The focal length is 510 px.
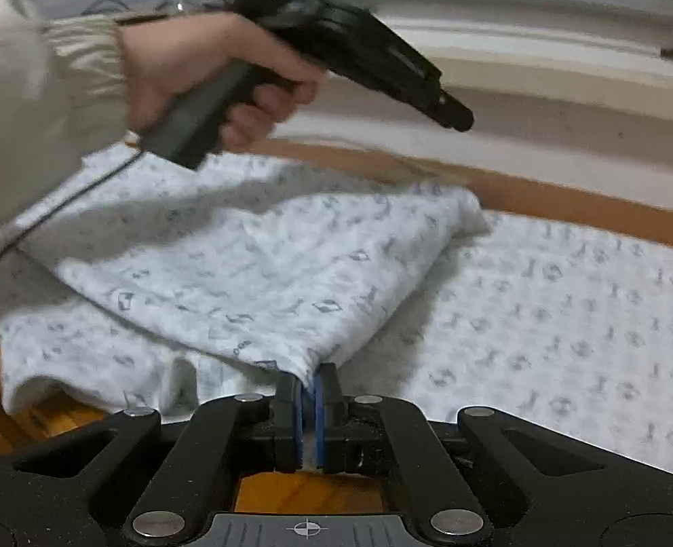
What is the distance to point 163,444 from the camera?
0.086 metres

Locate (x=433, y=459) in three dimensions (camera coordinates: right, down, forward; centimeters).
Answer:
(1.6, 3.0, 7.7)

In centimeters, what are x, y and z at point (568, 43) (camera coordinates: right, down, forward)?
(25.6, -24.6, 46.8)

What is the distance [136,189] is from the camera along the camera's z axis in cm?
41.1

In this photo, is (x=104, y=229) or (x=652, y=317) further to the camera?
(x=104, y=229)

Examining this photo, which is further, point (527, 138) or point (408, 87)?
point (527, 138)

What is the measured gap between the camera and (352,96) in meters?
0.531

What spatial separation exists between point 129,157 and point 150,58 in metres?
0.246

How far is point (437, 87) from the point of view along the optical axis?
0.308m

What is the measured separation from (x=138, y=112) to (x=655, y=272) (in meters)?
0.350

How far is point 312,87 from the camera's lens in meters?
0.310

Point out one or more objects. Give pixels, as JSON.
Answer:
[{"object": "white printed garment", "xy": [271, 263]}]

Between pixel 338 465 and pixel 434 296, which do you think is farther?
pixel 434 296

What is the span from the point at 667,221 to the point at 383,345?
0.314 m

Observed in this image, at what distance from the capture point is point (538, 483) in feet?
0.213

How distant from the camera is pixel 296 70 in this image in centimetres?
29.1

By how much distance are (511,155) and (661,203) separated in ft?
0.519

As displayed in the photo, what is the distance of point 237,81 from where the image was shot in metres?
0.290
